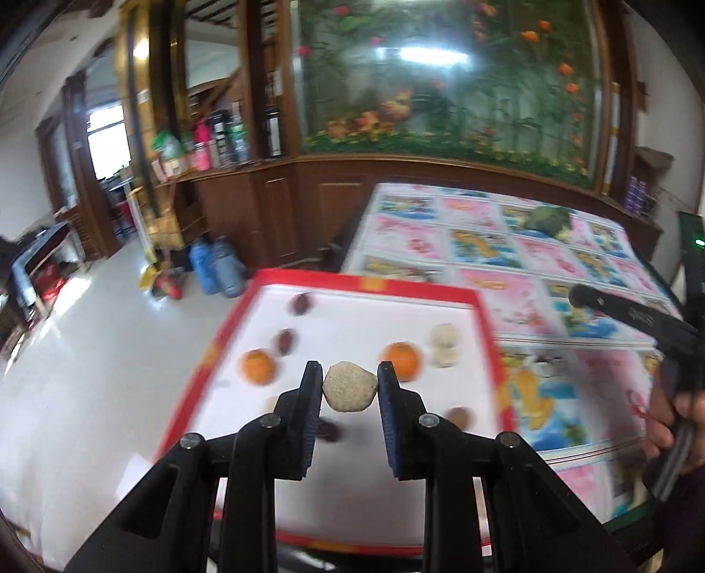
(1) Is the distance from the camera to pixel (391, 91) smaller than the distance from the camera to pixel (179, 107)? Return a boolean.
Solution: True
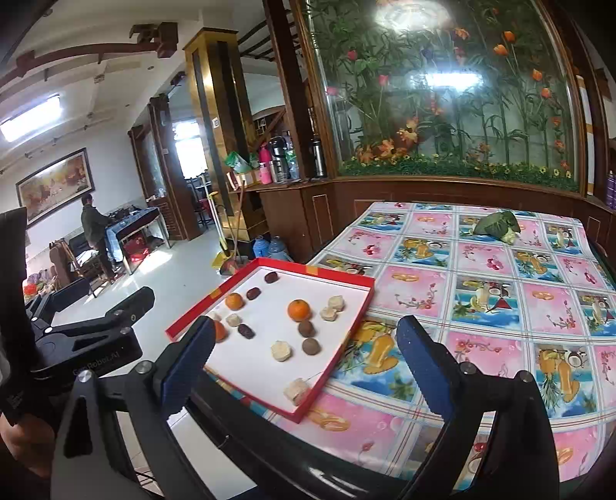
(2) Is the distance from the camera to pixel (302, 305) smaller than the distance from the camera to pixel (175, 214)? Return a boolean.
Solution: True
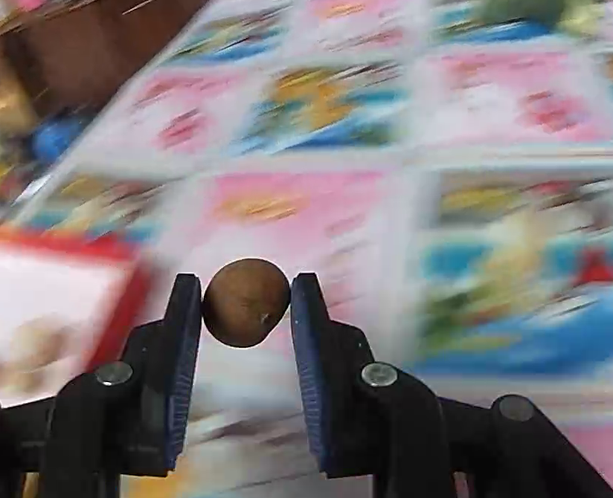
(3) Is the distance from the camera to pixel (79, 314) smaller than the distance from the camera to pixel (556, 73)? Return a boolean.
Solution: True
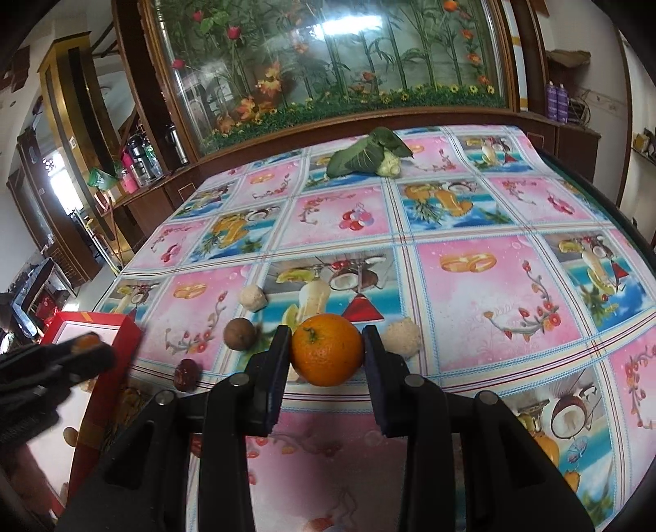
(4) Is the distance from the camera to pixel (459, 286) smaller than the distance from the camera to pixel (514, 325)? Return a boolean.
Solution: False
